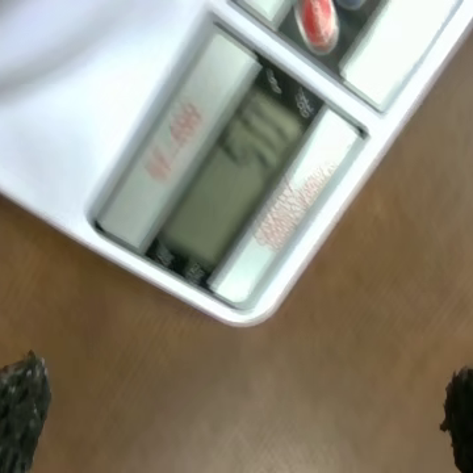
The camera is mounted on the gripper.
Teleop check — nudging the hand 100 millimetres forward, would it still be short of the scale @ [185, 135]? no
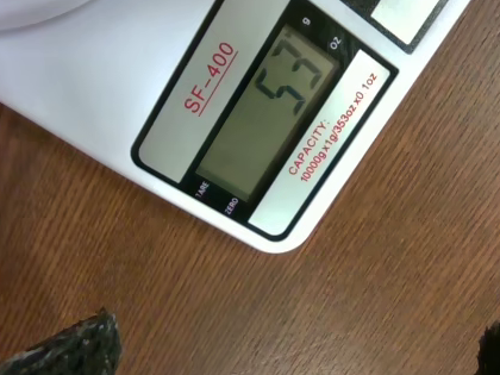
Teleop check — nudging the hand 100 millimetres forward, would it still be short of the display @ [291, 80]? no
